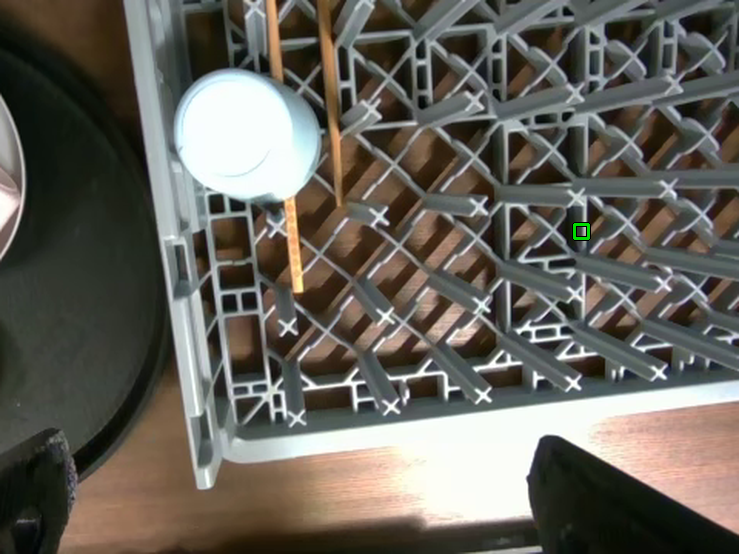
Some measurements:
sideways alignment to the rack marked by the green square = right by 19.5 cm
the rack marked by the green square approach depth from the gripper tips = 25.8 cm
